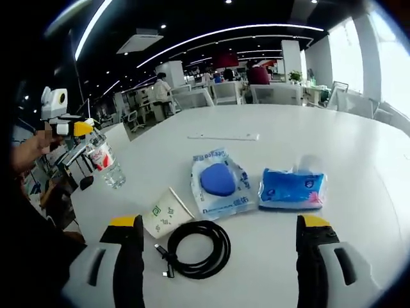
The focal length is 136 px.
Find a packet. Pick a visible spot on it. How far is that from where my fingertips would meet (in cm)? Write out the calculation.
Where the fingertips would meet: pixel (226, 212), depth: about 12.8 cm
Packet: pixel (223, 205), depth: about 25.7 cm
Ahead = object depth - fingertip depth = 25.7 - 12.8 = 12.9 cm
Right of the fingertips: about 0.3 cm
Down from the fingertips: about 4.1 cm
Straight-line distance = sqrt(ahead^2 + right^2 + down^2) = sqrt(12.9^2 + 0.3^2 + 4.1^2) = 13.5 cm
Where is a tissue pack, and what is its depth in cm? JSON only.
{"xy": [291, 188], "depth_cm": 23.5}
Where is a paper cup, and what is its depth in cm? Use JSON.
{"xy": [165, 215], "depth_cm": 20.6}
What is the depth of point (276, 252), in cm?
16.4
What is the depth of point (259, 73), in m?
2.114
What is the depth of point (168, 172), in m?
0.409
